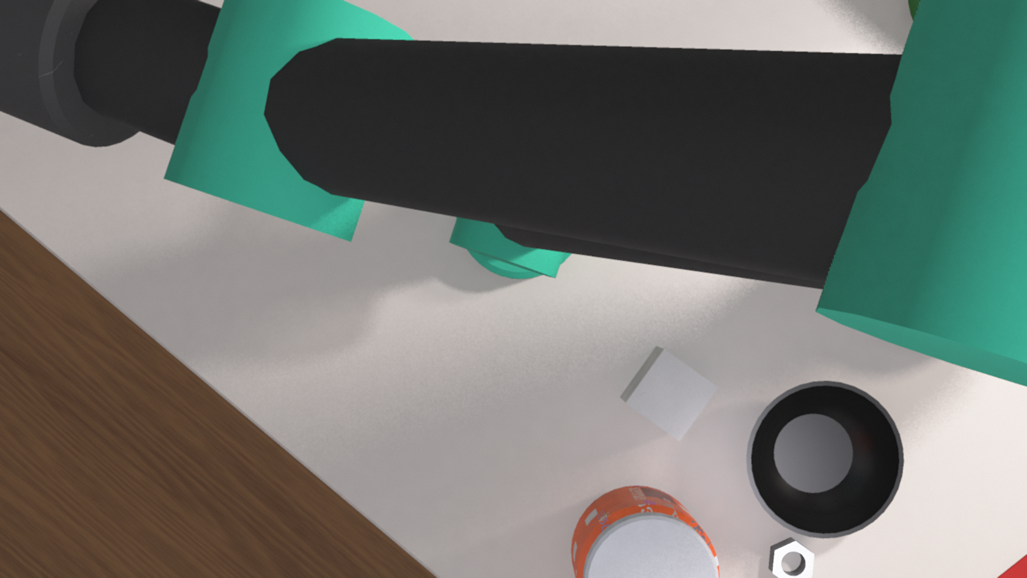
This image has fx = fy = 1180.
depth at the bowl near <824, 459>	777 mm
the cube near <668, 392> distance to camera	740 mm
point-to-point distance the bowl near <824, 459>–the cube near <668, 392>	124 mm
